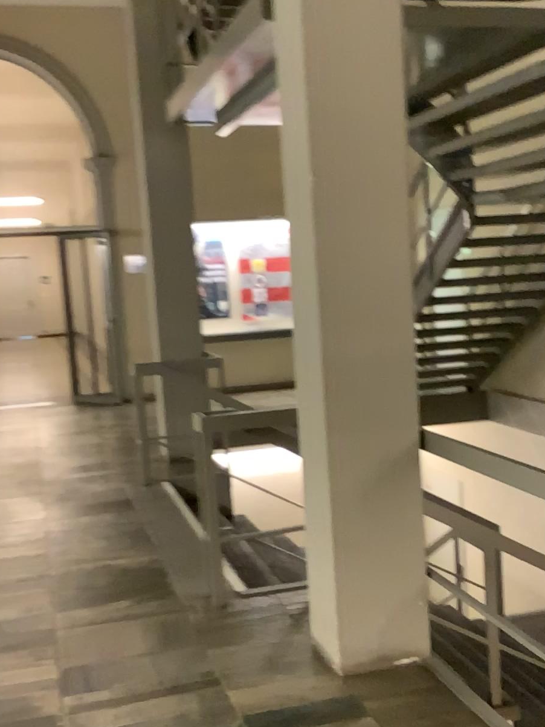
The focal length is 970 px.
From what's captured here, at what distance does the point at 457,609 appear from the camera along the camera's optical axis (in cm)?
360

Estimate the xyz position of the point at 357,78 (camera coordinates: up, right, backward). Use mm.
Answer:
(1019, 305, -3481)

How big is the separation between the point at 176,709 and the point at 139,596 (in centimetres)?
128

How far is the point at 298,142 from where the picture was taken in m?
3.46

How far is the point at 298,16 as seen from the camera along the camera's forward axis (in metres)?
3.41

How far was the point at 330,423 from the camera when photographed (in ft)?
11.9

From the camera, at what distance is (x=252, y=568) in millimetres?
4695

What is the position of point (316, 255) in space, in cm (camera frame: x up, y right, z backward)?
(40, 16, -358)

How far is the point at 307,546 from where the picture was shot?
372 cm

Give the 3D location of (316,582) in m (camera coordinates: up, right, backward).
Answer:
(-0.84, 0.17, -3.69)

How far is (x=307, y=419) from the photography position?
143 inches

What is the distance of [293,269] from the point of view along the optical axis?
3506 millimetres

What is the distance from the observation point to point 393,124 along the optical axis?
3.51 meters
